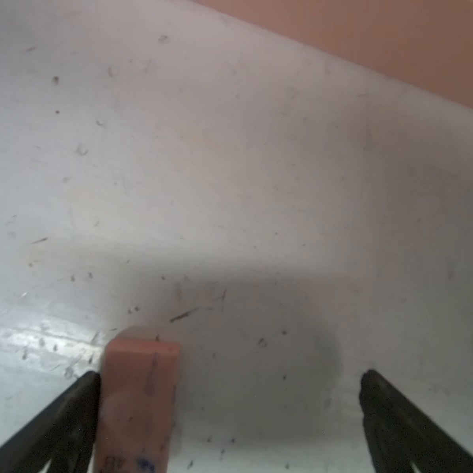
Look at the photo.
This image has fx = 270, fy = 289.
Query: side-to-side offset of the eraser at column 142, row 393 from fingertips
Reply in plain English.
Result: 3.0 centimeters to the left.
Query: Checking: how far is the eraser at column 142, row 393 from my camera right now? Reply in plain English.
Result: Estimated at 8.8 centimeters.
